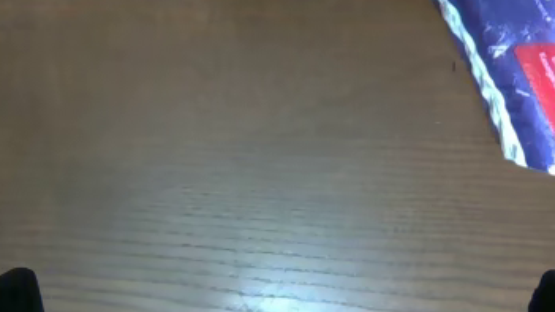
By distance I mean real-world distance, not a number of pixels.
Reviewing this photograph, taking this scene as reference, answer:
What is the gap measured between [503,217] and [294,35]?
0.154 meters

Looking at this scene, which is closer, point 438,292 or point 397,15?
point 397,15

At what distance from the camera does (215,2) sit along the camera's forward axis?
10.72 inches

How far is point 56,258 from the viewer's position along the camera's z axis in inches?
11.60

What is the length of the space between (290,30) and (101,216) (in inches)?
5.75

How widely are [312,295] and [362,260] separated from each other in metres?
0.035

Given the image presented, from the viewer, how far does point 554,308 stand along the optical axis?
89 mm

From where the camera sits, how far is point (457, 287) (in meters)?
0.293

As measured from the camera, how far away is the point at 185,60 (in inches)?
10.91

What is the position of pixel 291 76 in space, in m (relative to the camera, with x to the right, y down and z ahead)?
(0.008, -0.043, 0.278)

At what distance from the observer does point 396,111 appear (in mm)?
280

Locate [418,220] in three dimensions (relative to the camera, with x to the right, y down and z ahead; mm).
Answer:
(78, 36, 288)

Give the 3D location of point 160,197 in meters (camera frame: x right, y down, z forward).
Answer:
(-0.065, 0.022, 0.288)

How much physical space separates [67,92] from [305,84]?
0.429 feet

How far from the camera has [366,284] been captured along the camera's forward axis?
29.4 centimetres

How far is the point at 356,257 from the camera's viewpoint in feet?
0.957

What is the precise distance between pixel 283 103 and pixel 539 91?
0.413ft

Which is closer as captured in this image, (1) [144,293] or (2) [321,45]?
(2) [321,45]

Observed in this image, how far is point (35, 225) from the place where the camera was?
11.49 inches

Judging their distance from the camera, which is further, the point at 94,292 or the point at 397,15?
the point at 94,292

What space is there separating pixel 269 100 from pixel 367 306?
0.128 m
